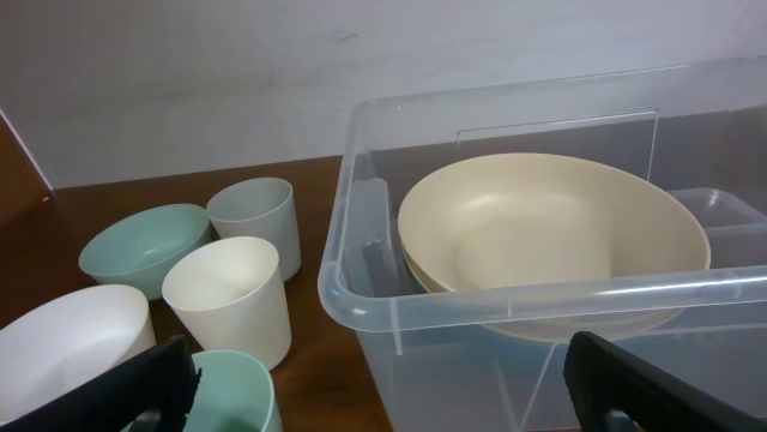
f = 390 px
Please estimate how far the cream bowl at (551, 234) lies ahead of the gripper tips along its pointing axis. Give it in m. It may not be in the frame, in which case answer "unknown". 0.226 m
Point to a green cup. It may not be in the frame, in which case answer "unknown". (234, 390)
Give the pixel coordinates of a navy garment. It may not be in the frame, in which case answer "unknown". unknown
